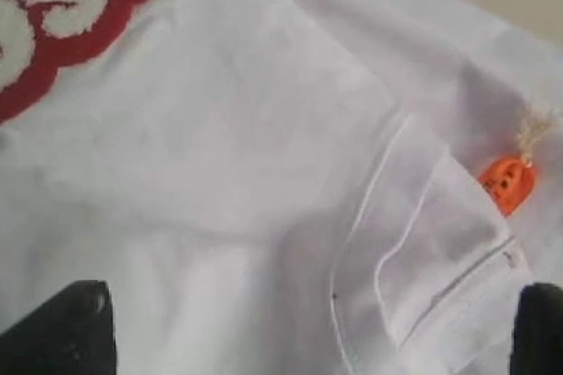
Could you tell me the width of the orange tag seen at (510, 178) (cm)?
1.9 cm

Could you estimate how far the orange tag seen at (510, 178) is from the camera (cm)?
24.9 cm

